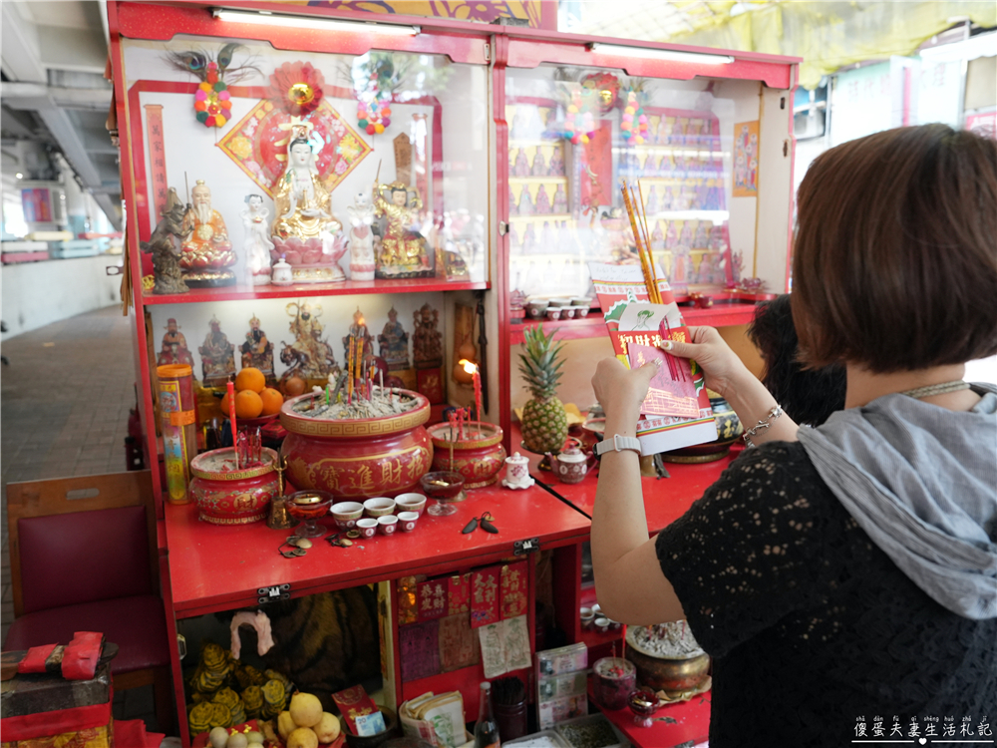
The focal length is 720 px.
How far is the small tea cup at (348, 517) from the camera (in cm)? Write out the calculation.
Opposite edges: (329, 509), (364, 509)
Actual size ≈ 9.9 cm
Size in the image = 364 - 329 = 35 px
Depth = focal length * actual size / size in the image = 720 * 9.9 / 35 = 203.7 cm
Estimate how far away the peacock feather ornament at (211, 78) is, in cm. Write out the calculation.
Opposite edges: (183, 51), (222, 126)
Actual size ≈ 28.7 cm
Size in the image = sqrt((222 - 183)^2 + (126 - 51)^2) = 85 px
Depth = focal length * actual size / size in the image = 720 * 28.7 / 85 = 243.1 cm
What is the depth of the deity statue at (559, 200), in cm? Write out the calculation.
Opposite edges: (560, 183), (560, 214)
Actual size ≈ 13.2 cm
Size in the image = 214 - 183 = 31 px
Depth = focal length * actual size / size in the image = 720 * 13.2 / 31 = 306.6 cm
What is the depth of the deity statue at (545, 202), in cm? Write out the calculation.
Opposite edges: (540, 185), (560, 212)
Actual size ≈ 14.4 cm
Size in the image = sqrt((560 - 540)^2 + (212 - 185)^2) = 34 px
Depth = focal length * actual size / size in the image = 720 * 14.4 / 34 = 304.9 cm
